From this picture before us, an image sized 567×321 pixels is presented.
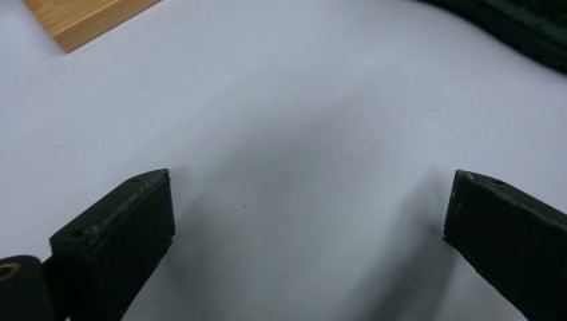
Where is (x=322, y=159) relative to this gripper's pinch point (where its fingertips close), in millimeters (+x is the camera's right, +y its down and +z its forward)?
(6, -8, 4)

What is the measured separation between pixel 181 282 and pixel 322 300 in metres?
0.05

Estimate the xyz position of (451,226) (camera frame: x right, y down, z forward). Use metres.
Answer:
(0.051, 0.020, 0.088)

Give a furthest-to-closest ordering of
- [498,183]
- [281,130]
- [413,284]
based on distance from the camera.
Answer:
1. [281,130]
2. [413,284]
3. [498,183]

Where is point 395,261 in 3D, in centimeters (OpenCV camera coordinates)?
(4.0, 3.6, 10.4)

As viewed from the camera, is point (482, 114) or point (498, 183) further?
point (482, 114)

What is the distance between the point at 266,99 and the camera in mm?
128

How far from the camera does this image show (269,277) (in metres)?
0.10

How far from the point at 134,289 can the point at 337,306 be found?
0.06m

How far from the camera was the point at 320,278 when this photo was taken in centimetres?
10.1

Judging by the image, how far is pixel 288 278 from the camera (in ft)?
0.33

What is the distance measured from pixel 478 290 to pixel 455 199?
28 millimetres

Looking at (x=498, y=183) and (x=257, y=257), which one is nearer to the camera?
(x=498, y=183)

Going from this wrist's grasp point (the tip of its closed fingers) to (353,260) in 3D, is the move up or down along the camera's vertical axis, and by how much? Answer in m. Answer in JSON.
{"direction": "down", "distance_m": 0.028}

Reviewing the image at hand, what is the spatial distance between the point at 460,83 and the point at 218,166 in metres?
0.11

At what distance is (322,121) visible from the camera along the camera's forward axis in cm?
12.4

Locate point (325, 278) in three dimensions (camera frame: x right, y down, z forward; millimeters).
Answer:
(15, 41, 101)

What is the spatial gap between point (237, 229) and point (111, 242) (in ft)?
0.17

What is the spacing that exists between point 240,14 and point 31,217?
126mm

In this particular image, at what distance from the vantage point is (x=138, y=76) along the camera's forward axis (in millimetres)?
132

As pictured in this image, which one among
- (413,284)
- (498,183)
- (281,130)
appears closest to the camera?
(498,183)

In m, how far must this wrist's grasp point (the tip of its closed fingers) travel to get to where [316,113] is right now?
0.03

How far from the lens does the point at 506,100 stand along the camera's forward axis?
0.13m

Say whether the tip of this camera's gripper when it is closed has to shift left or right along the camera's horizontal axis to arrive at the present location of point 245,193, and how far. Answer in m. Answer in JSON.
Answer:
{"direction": "left", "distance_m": 0.024}

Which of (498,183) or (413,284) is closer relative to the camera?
(498,183)

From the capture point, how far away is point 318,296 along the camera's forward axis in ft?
0.33

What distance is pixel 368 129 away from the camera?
12.3 centimetres
